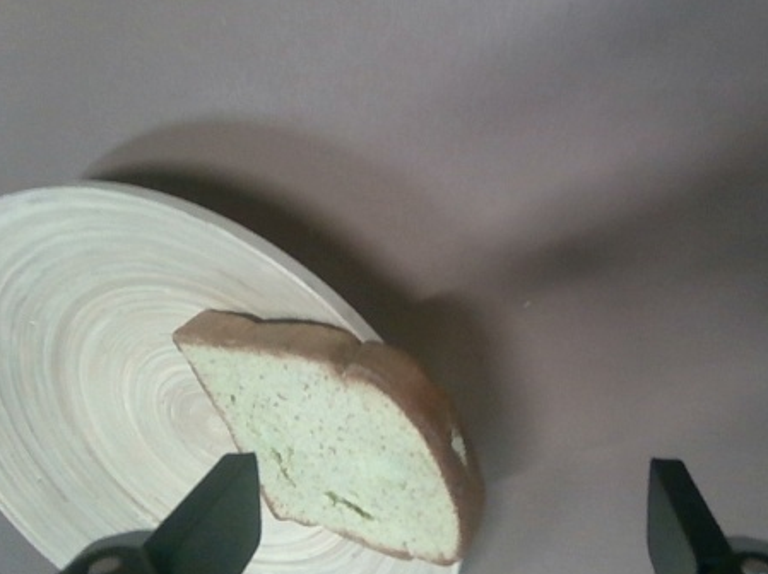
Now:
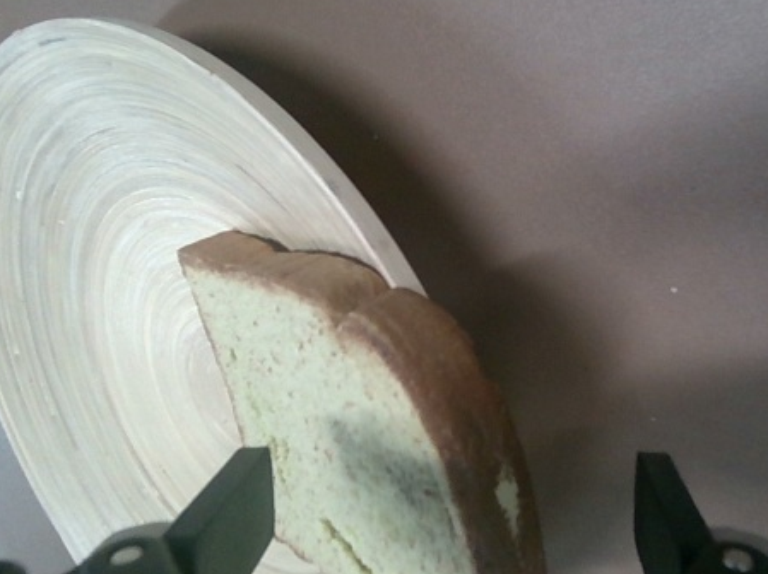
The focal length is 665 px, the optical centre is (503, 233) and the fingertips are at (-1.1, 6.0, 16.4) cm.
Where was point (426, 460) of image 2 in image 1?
[410, 436]
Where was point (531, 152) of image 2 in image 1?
[429, 234]
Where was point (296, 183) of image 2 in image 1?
[275, 281]
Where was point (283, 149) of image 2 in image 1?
[262, 261]
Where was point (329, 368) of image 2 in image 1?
[333, 397]
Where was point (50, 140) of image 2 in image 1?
[25, 264]
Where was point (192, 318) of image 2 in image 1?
[171, 376]
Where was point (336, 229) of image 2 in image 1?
[309, 307]
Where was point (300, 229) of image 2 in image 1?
[274, 306]
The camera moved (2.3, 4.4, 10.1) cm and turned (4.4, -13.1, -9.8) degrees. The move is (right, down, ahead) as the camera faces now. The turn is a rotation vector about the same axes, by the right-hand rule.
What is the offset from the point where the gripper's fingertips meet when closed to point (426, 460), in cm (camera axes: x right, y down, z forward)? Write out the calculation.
In image 1: (410, 436)
Lens distortion: small
Corrected for the turn = (410, 436) rotated by (-4.4, 13.1, 9.8) degrees = (524, 484)
Shift in x = 524 − 426 = 98 px
Pixels from centre = 524 − 503 = 21 px
Depth = (focal length × move right − pixels from centre × move ahead) ÷ shift = (665 × 2.3 − 21 × 10.1) ÷ 98 = (1529.5 − 212.1) ÷ 98 = 1317.4 ÷ 98 = 13.4 cm
Right of the camera = (x − centre x) × depth ÷ focal length = (426 − 503) × 13.4 ÷ 665 = -1.6 cm
Down from the camera = (y − centre y) × depth ÷ focal length = (460 − 233) × 13.4 ÷ 665 = 4.6 cm
Offset = (right, down, depth) − fingertips = (-1.6, 4.6, 13.4) − (-1.1, 6.0, 16.4) = (-0.5, -1.4, -3.0) cm
If I closed now, would that point be between the fingertips? maybe
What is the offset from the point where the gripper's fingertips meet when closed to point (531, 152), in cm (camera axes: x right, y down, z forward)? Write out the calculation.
In image 1: (429, 234)
Lens distortion: small
Corrected for the turn = (429, 234) rotated by (-4.4, 13.1, 9.8) degrees = (578, 286)
Shift in y = 286 − 152 = 134 px
Pixels from centre = 286 − 233 = 53 px
Depth = (focal length × move down − pixels from centre × move ahead) ÷ shift = (665 × 4.4 − 53 × 10.1) ÷ 134 = (2926 − 535.3) ÷ 134 = 2390.7 ÷ 134 = 17.8 cm
Right of the camera = (x − centre x) × depth ÷ focal length = (531 − 503) × 17.8 ÷ 665 = 0.7 cm
Down from the camera = (y − centre y) × depth ÷ focal length = (152 − 233) × 17.8 ÷ 665 = -2.2 cm
Offset = (right, down, depth) − fingertips = (0.7, -2.2, 17.8) − (-1.1, 6.0, 16.4) = (1.8, -8.2, 1.4) cm
If I closed now, would that point be between the fingertips? no
